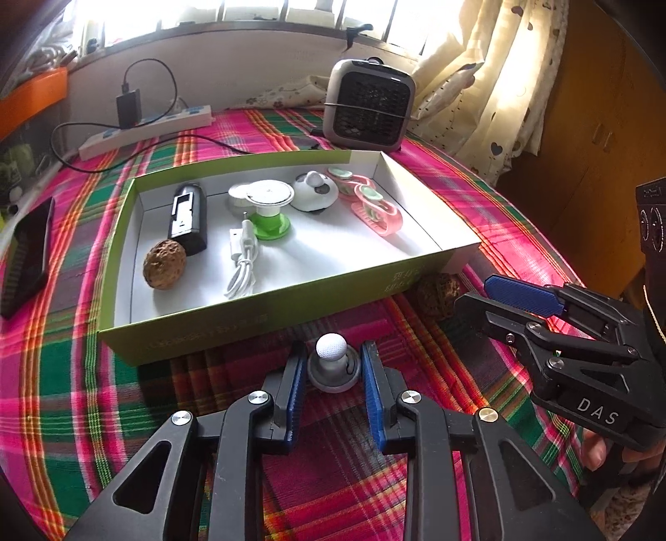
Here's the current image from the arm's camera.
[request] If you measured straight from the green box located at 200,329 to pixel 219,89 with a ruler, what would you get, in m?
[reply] 0.554 metres
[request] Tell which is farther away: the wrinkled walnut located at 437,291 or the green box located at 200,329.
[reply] the wrinkled walnut
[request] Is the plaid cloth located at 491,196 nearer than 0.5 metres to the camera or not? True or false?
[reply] true
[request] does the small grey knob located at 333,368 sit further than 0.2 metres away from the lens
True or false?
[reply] false
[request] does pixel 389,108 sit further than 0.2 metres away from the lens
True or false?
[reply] true
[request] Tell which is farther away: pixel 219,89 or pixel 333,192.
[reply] pixel 219,89
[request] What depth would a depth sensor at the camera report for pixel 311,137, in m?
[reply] 0.332 metres
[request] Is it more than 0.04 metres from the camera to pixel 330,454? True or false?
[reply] true
